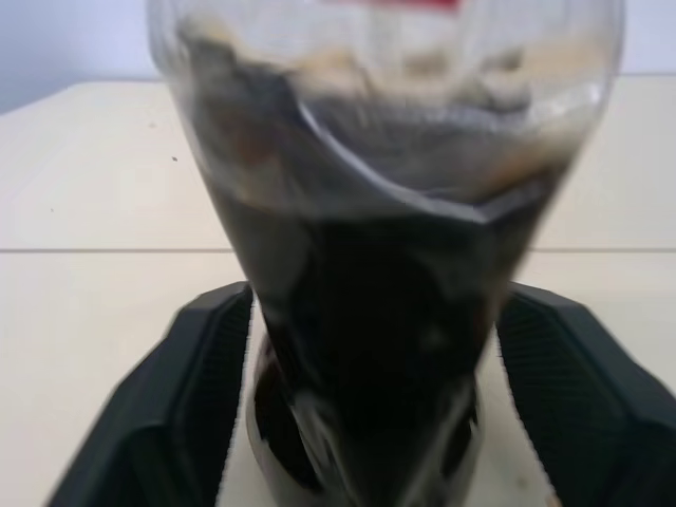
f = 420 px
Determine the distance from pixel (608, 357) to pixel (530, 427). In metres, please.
0.02 metres

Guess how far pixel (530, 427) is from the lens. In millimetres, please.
76 millimetres

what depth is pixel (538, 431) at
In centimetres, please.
7 centimetres

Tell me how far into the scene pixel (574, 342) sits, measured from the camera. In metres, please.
0.07 metres

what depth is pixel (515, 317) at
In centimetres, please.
9 centimetres

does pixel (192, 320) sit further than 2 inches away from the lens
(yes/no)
yes

